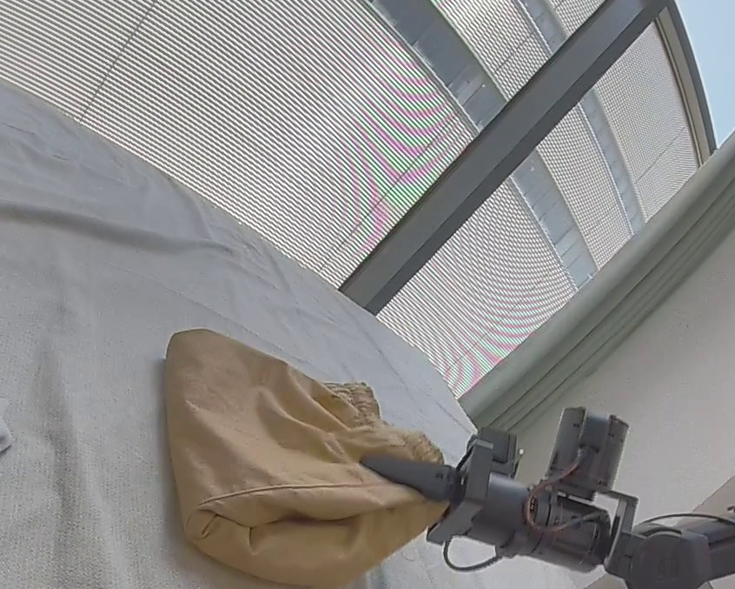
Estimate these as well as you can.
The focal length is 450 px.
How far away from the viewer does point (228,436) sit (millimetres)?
~290 millimeters

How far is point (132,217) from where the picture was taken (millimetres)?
~602 millimeters

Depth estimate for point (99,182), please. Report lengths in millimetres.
~637 millimeters

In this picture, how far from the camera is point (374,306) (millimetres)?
~1578 millimeters

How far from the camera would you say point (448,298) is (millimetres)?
~1724 millimeters

